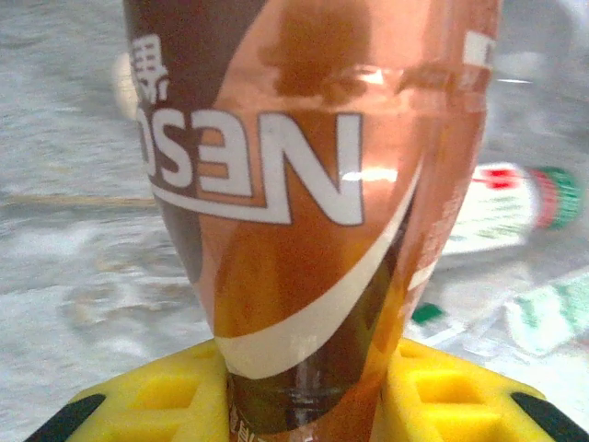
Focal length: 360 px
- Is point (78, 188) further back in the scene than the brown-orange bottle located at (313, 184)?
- yep
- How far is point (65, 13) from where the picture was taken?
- Around 18.7 centimetres.
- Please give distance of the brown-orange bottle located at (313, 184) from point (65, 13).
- Looks like 21.7 centimetres.
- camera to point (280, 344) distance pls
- It's about 5.4 centimetres away.
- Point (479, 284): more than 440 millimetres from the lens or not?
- nope
